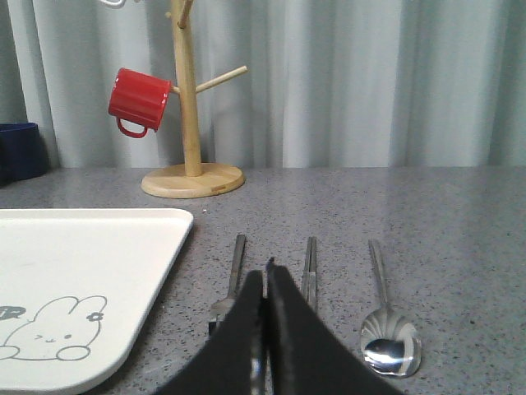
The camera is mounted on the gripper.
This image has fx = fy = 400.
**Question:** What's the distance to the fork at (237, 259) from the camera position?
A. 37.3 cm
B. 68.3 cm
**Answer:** A.

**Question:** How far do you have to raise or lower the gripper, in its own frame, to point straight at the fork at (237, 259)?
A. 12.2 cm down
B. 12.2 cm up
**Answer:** A.

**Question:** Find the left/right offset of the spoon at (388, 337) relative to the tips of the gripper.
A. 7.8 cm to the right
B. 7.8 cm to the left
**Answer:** A.

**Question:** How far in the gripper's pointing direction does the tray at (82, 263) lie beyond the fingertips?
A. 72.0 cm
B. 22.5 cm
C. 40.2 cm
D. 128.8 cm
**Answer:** B.

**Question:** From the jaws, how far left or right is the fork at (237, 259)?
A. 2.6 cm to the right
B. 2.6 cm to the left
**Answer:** B.

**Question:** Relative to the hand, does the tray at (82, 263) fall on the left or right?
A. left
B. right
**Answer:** A.

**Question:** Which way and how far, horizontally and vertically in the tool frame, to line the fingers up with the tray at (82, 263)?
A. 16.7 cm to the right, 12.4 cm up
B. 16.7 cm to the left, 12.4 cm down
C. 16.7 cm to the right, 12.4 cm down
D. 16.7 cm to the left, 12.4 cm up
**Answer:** B.

